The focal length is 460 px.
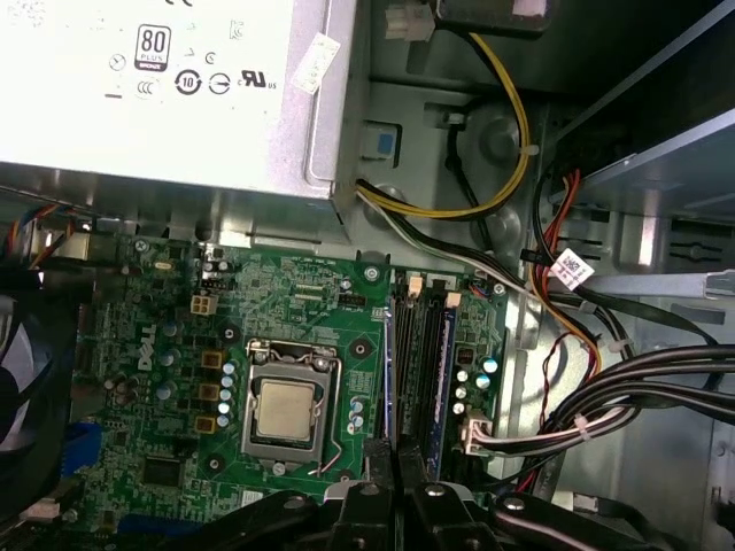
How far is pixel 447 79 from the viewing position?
0.256 metres

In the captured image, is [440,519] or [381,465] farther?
[381,465]

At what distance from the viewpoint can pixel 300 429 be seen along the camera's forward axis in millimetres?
252

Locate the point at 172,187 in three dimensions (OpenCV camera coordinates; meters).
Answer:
(-0.055, -0.026, 0.129)

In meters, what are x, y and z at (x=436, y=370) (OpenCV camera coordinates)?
(0.039, 0.049, 0.249)

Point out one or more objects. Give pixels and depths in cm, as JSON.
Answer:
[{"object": "processor socket", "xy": [285, 411], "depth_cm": 25.1}]

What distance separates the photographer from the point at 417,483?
0.114m

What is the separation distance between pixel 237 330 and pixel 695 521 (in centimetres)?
29.7

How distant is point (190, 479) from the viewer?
257 millimetres

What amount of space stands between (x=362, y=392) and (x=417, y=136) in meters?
0.152

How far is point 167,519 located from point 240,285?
13.9 centimetres

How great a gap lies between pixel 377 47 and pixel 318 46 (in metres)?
0.125

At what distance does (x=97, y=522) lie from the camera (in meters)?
0.254

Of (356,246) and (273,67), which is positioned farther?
(356,246)

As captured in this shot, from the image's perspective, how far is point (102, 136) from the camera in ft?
0.387

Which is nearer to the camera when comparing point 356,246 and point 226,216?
point 226,216

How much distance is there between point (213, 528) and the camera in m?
0.087

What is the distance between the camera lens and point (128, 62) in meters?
0.117
